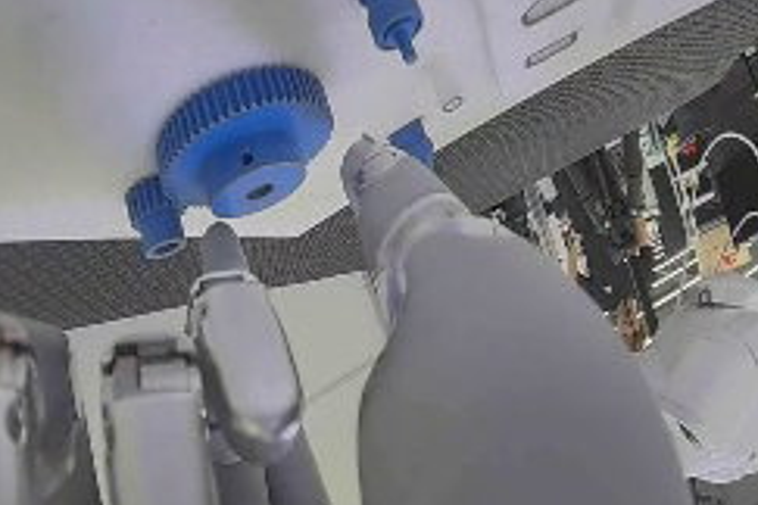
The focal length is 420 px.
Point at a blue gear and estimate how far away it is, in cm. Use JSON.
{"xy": [238, 144], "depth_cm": 12.3}
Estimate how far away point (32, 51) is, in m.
0.070
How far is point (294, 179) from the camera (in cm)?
14.6
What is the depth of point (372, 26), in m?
0.101
